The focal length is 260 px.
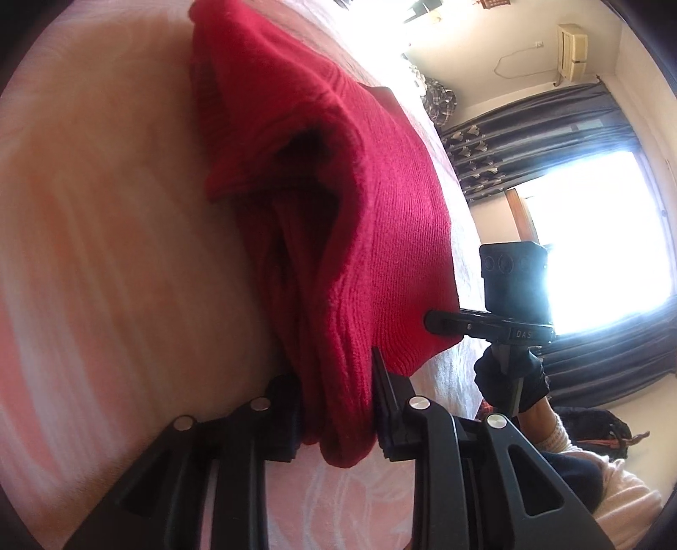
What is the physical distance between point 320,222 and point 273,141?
0.036 metres

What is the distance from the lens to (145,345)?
0.066 metres

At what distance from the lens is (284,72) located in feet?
0.235

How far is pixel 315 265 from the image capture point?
0.306 ft

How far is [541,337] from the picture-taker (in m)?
0.172

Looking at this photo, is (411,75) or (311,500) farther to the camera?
(411,75)

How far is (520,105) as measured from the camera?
1.676 meters

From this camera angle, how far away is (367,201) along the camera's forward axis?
3.41 inches

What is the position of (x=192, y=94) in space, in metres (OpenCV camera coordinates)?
(-0.076, -0.101, 0.091)

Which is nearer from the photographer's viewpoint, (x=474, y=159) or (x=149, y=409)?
(x=149, y=409)

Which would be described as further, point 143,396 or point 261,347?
point 261,347

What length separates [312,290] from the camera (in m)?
0.091

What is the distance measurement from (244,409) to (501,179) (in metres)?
2.733

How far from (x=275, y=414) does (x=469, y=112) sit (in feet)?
10.409

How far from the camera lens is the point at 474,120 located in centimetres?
205.0

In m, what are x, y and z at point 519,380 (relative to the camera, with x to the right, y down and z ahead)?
(0.179, 0.091, 0.197)

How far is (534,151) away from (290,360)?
287.3 cm

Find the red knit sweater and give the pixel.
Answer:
(339, 203)
